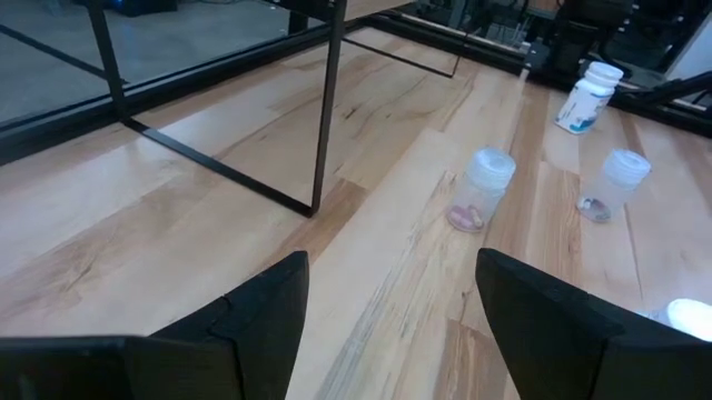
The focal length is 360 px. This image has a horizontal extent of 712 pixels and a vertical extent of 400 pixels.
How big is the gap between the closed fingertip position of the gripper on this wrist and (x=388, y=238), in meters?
0.161

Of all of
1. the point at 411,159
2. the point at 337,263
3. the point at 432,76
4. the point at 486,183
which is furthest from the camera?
the point at 432,76

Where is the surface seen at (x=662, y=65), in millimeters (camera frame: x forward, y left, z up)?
(2991, -2543, 1169)

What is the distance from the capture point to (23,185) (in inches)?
9.66

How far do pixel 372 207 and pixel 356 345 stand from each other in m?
0.121

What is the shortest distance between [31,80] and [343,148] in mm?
2318

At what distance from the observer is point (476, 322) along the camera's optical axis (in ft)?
0.743

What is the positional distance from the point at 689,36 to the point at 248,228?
12.916 ft

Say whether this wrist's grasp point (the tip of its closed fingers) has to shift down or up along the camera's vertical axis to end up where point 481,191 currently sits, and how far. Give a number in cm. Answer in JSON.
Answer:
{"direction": "up", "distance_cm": 2.8}

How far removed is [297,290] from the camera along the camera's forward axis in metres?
0.091

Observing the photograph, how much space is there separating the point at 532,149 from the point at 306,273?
0.405 metres

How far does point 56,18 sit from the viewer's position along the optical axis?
8.213ft

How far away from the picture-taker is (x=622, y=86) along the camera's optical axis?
0.607m

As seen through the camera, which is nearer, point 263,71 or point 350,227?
point 350,227

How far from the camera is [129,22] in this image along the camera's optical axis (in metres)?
2.704

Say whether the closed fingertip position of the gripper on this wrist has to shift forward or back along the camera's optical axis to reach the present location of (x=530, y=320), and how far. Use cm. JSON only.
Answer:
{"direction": "back", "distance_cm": 3.1}

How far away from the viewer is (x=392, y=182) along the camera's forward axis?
0.325m

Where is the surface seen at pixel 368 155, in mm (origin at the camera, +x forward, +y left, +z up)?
(352, -9, 48)

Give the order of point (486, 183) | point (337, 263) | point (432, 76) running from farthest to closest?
1. point (432, 76)
2. point (486, 183)
3. point (337, 263)

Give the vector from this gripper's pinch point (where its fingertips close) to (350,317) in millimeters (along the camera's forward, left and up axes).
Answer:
(104, 15, -48)

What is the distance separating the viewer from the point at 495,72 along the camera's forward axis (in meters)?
0.633

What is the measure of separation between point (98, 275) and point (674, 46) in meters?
4.046

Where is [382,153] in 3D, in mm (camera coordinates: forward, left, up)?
(358, -23, 50)

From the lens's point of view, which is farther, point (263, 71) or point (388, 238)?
point (263, 71)

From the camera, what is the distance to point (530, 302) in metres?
0.078

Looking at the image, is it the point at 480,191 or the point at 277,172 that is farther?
the point at 277,172

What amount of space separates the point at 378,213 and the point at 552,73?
20.12 inches
